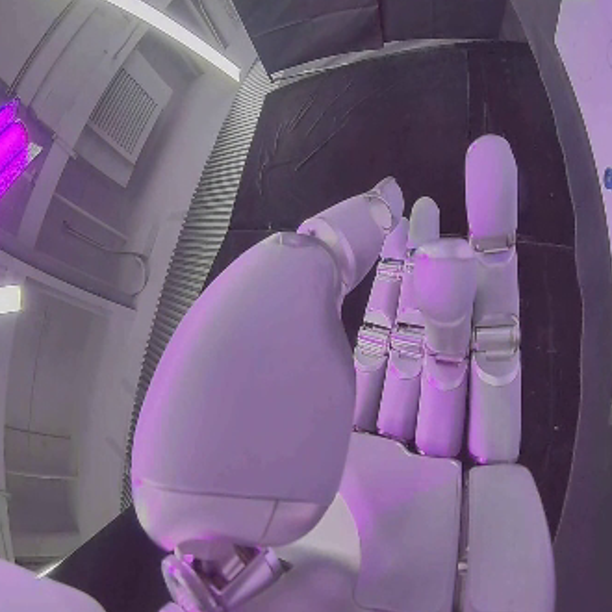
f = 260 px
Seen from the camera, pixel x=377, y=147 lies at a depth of 85 centimetres.
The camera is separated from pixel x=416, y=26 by 80 centimetres.
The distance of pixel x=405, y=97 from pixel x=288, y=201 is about 60 centimetres.
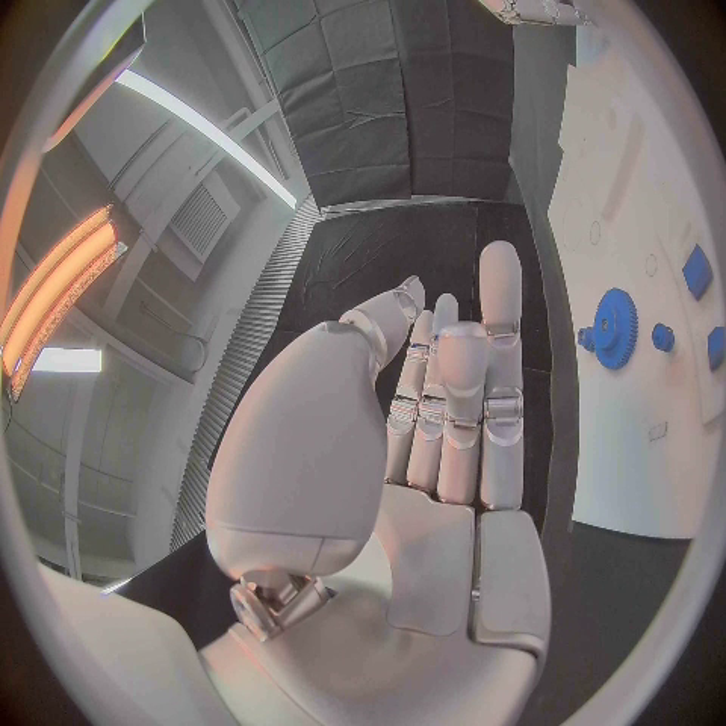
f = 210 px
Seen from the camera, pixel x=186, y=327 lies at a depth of 132 centimetres.
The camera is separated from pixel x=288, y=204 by 173 centimetres.
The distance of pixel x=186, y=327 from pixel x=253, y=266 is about 71 centimetres.
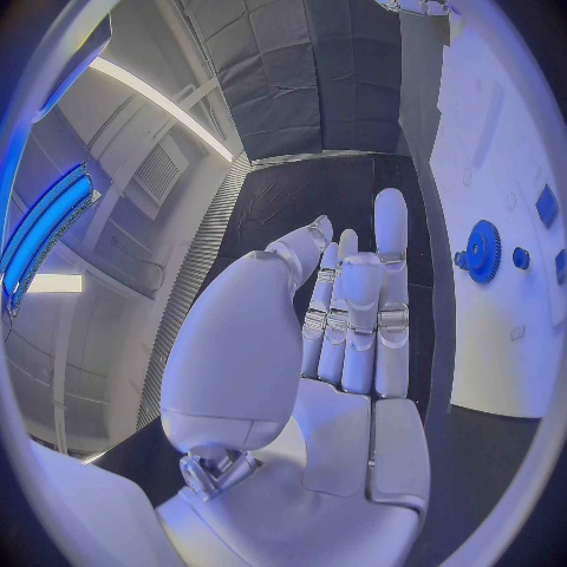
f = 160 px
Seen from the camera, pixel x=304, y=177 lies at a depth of 107 centimetres.
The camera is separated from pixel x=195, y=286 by 115 centimetres.
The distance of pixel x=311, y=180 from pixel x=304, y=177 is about 7 centimetres.
